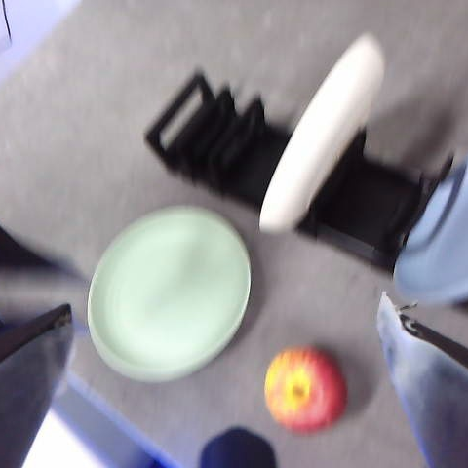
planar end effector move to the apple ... right: 6 centimeters, down: 19 centimeters
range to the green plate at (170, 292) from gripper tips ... 39 centimeters
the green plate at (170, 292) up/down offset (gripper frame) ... down: 18 centimeters
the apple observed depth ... 37 centimeters
